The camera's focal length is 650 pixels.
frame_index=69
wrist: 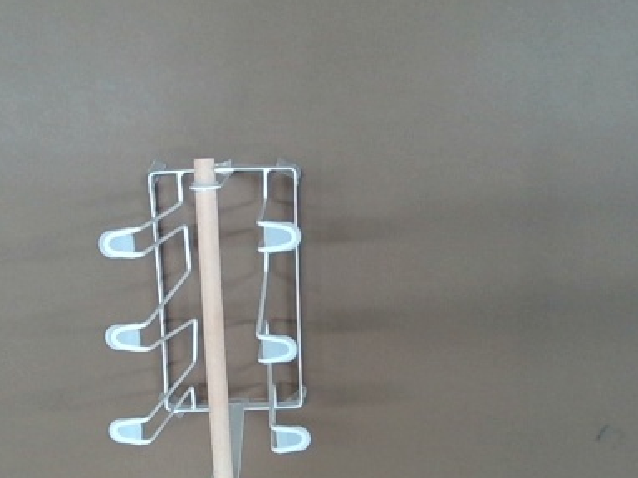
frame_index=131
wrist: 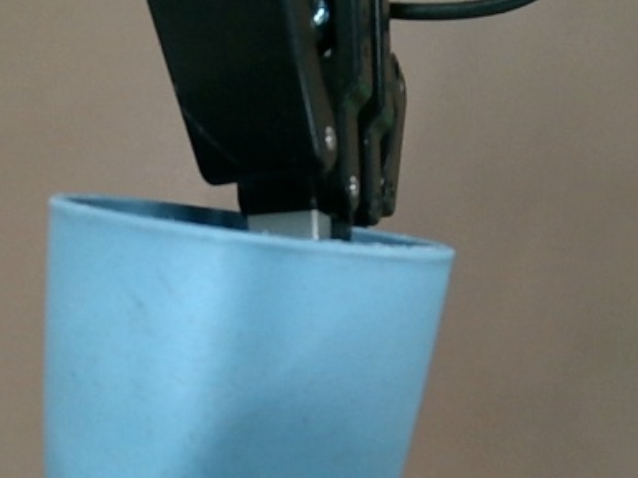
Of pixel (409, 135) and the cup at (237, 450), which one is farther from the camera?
Pixel (409, 135)
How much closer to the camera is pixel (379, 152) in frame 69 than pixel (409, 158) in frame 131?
9.7 cm
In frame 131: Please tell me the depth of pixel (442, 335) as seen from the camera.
63.4 cm
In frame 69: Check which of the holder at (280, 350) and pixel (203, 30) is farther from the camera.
Pixel (203, 30)
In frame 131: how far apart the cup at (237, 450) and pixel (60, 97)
63.1 cm
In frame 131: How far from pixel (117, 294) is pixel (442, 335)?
56.4 cm
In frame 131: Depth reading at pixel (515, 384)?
63.0 cm
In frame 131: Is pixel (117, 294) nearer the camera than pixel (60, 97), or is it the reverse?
Pixel (117, 294)
